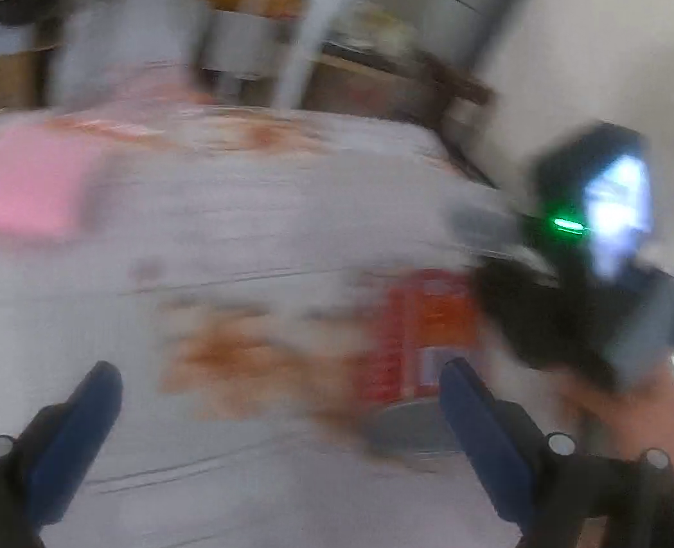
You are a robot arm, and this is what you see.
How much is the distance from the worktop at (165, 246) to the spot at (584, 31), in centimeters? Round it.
~200 cm.
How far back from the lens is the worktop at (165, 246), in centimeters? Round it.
~23 cm.
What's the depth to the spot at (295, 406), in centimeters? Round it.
~20 cm.
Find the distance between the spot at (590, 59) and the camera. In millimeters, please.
~1322 mm.
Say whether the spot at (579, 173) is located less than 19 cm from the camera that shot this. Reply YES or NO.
YES.
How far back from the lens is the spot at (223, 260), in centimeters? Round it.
~25 cm.
